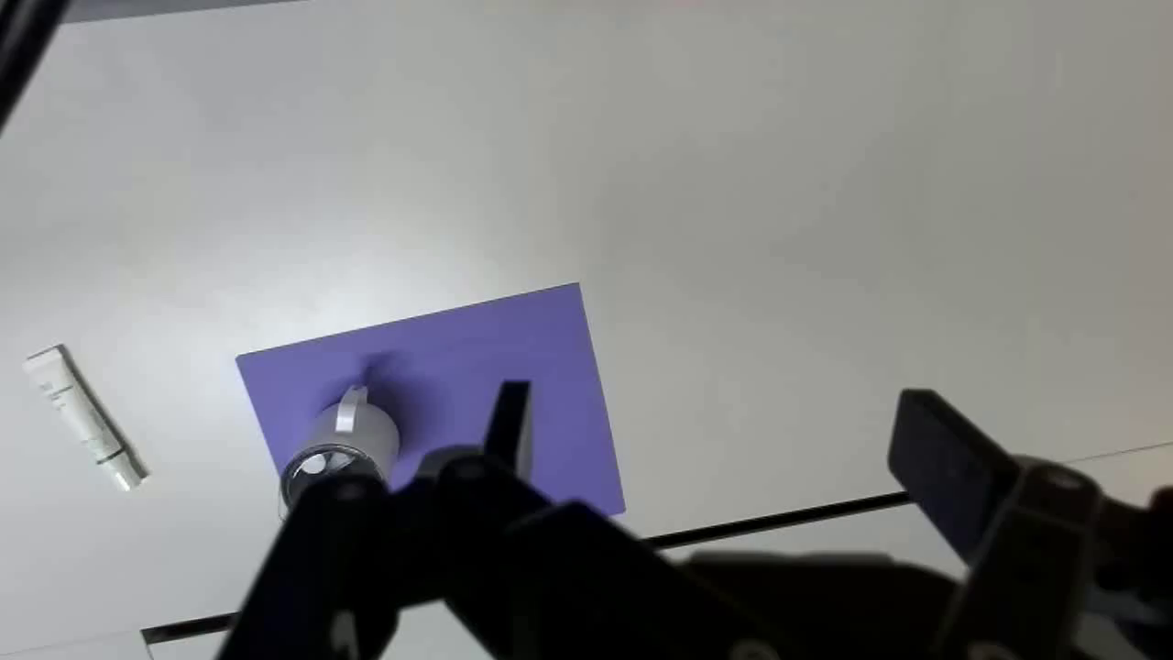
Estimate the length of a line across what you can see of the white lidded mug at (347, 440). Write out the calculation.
Actual span ~ 9.8 cm
Opposite edges: (293, 455), (397, 427)
Span in the image = sqrt((397 - 293)**2 + (455 - 427)**2) = 108 px
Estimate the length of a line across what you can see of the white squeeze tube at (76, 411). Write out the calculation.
Actual span ~ 14.2 cm
Opposite edges: (38, 353), (128, 490)
Span in the image = sqrt((128 - 38)**2 + (490 - 353)**2) = 164 px
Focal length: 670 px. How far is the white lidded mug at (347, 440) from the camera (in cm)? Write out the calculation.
Depth = focal length * actual span / span in the image = 670 * 9.8 / 108 = 60.8 cm
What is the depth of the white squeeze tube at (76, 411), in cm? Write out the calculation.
Depth = focal length * actual span / span in the image = 670 * 14.2 / 164 = 58.0 cm
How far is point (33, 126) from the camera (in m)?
0.538
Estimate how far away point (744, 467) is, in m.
0.727
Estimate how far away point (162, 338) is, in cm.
60.1
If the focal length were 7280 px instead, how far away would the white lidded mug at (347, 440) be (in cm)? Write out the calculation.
Depth = focal length * actual span / span in the image = 7280 * 9.8 / 108 = 660.6 cm
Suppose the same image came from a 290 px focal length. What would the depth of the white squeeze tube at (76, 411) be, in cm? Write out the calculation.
Depth = focal length * actual span / span in the image = 290 * 14.2 / 164 = 25.1 cm
